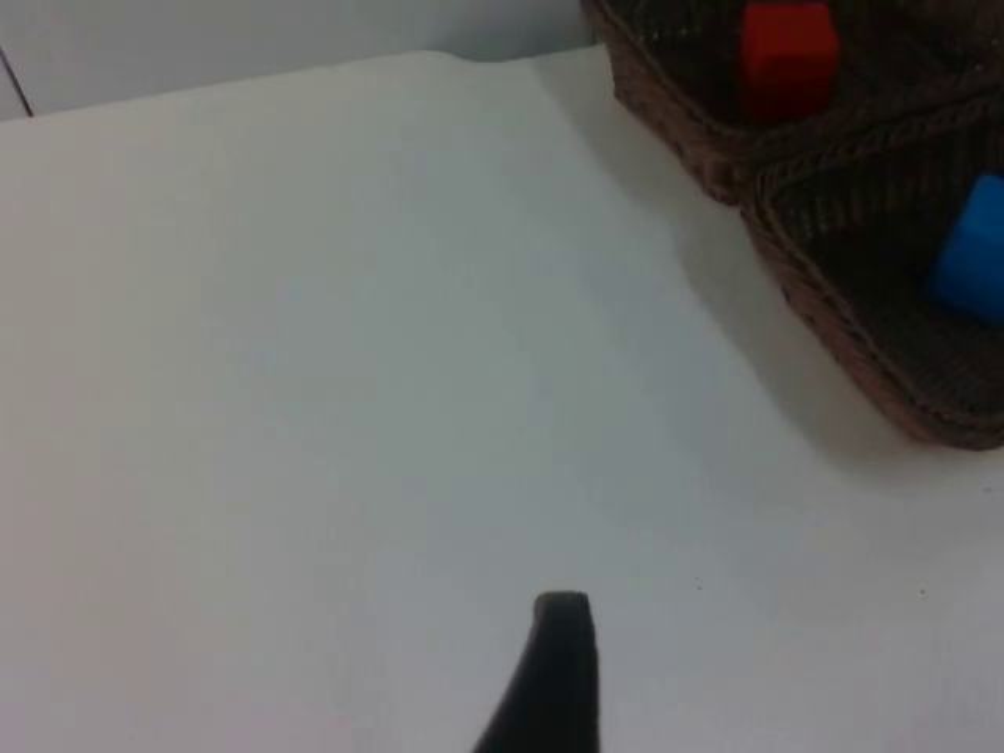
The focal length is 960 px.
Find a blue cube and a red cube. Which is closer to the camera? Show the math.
Blue cube: at (967, 278), depth ~ 52.2 cm
Red cube: at (789, 55), depth ~ 58.1 cm
Depths: 52.2 < 58.1
Closer: blue cube
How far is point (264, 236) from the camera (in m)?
0.59
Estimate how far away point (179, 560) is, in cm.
46.2
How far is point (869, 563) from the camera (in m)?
0.47
